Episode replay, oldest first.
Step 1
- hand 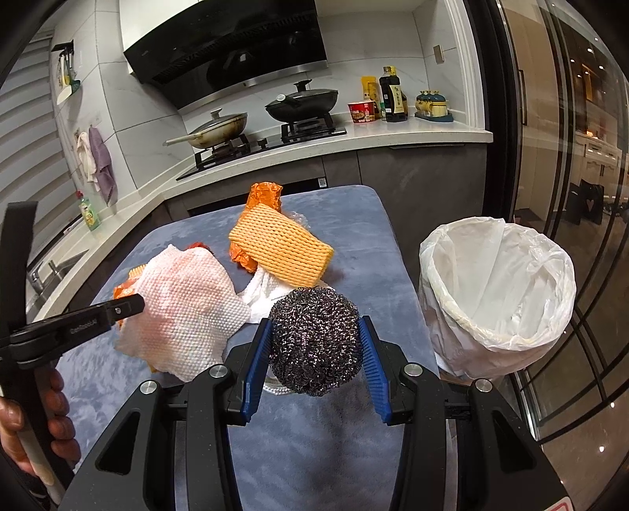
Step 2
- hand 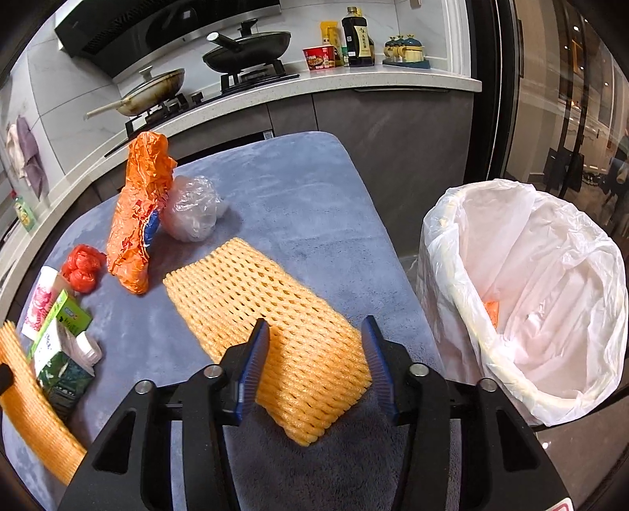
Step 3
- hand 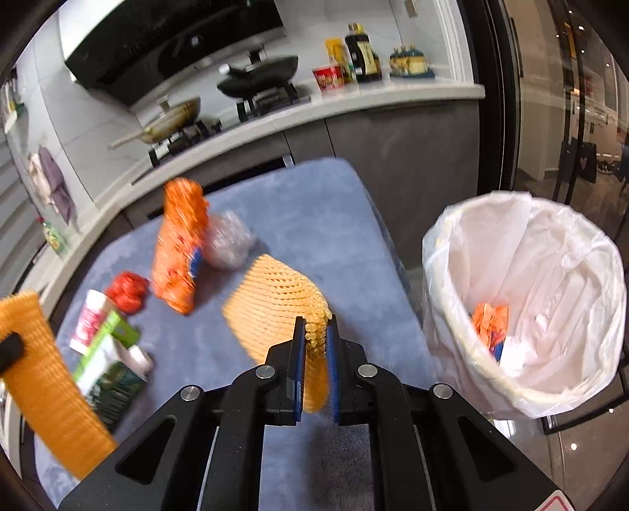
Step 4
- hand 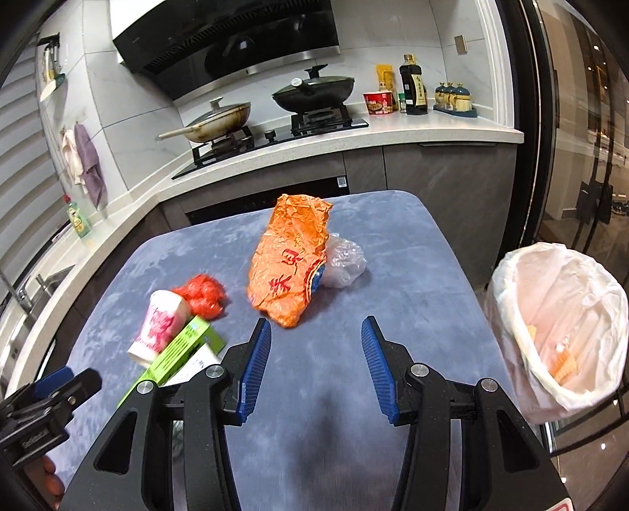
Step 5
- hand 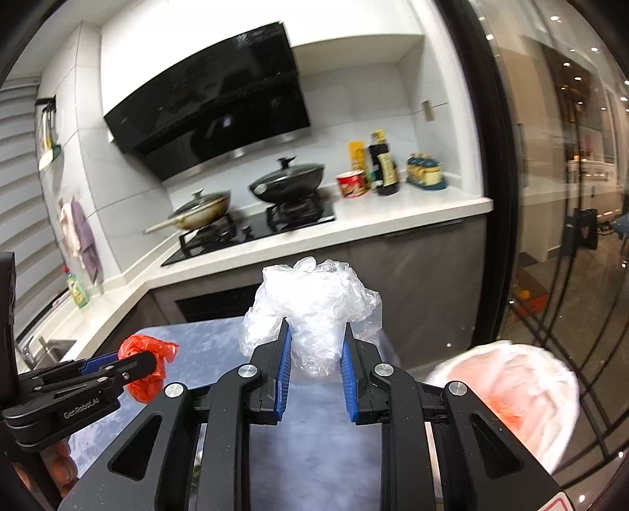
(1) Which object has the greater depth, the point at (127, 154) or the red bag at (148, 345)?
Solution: The point at (127, 154).
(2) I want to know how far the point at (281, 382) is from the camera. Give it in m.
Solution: 0.076 meters.
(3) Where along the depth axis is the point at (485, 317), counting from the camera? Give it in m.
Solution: 0.860 meters.
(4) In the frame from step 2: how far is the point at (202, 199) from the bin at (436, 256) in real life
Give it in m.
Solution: 0.183 meters.
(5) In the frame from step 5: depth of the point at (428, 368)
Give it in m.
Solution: 1.030 meters.
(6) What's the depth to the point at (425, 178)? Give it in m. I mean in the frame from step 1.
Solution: 0.778 meters.
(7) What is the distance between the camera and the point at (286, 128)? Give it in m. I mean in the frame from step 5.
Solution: 1.028 meters.
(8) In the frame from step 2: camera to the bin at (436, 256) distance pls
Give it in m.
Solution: 0.161 meters.
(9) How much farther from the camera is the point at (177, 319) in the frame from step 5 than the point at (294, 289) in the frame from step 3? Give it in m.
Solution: 0.742 meters.
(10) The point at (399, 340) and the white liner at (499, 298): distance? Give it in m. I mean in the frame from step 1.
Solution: 0.316 meters.
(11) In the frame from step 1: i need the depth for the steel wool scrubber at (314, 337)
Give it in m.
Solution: 0.110 meters.
